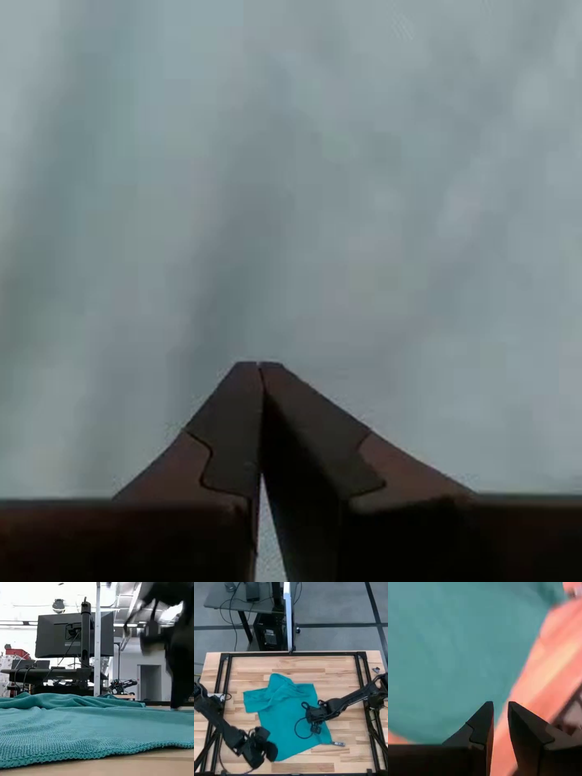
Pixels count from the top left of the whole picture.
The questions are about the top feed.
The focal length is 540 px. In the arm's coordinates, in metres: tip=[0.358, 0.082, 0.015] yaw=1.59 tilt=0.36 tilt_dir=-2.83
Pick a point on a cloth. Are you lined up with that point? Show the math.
Cloth: pixel (262, 336)
Where the gripper would land: (269, 373)
Gap right in the picture ≈ -0.002 m
Gap up in the picture ≈ 0.009 m
Picture right, in the arm's axes = (cos(yaw), sin(yaw)) = (cos(1.59), sin(1.59)) = (-0.019, 1.000)
Picture up, in the arm's axes = (-sin(yaw), cos(yaw)) = (-1.000, -0.019)
Move = gap right * picture right + gap up * picture up = -0.002 * (-0.019, 1.000) + 0.009 * (-1.000, -0.019) = (-0.009, -0.002) m
New position = tip + move = (0.358, 0.082) + (-0.009, -0.002) = (0.349, 0.080) m
Distance to move = sqrt((-0.009)^2 + (-0.002)^2) = 0.009 m
Lined up (within 0.02 m)? 0.009 < 0.02, so yes
